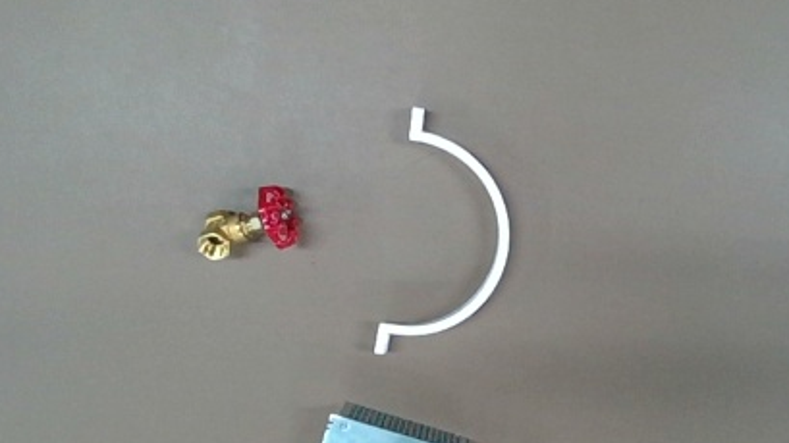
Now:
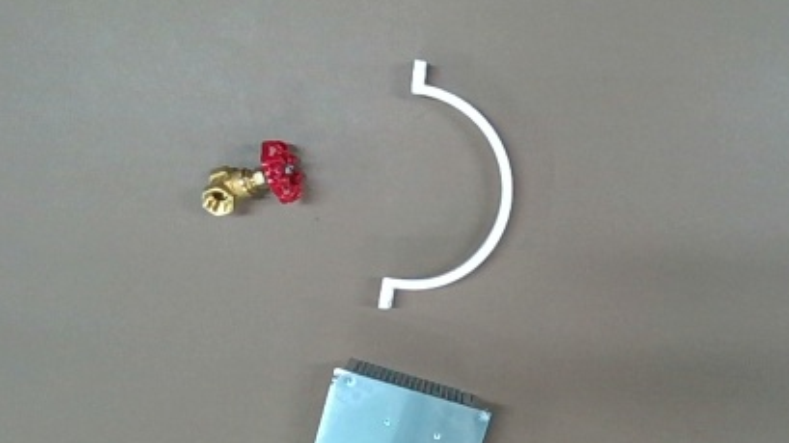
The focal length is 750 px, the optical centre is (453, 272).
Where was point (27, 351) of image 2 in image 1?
[19, 393]
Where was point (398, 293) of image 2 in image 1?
[394, 339]
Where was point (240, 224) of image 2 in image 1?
[235, 267]
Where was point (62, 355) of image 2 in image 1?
[54, 397]
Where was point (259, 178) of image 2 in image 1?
[256, 223]
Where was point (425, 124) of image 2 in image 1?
[422, 170]
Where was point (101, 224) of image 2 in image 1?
[95, 266]
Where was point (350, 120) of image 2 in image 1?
[347, 165]
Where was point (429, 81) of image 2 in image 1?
[426, 128]
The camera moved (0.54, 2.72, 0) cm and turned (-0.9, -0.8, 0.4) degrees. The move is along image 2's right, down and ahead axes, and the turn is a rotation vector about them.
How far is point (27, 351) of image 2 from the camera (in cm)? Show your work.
In image 1: (19, 393)
Lens distortion: small
Corrected for the turn = (19, 393) rotated by (0.9, 0.8, -0.4) degrees = (35, 383)
Shift in y = 383 - 351 = 32 px
Pixels from centre = 383 - 272 = 111 px
Depth = (focal length * move down - pixels from centre * move ahead) / shift = (750 * 2.72 - 111 * 0) / 32 = (2040 - 0) / 32 = 2040 / 32 = 63.8 cm
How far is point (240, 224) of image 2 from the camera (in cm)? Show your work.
In image 1: (235, 267)
Lens distortion: small
Corrected for the turn = (235, 267) rotated by (0.9, 0.8, -0.4) degrees = (246, 257)
Shift in y = 257 - 224 = 33 px
Pixels from centre = 257 - 272 = -15 px
Depth = (focal length * move down - pixels from centre * move ahead) / shift = (750 * 2.72 - (-15) * 0) / 33 = (2040 - 0) / 33 = 2040 / 33 = 61.8 cm
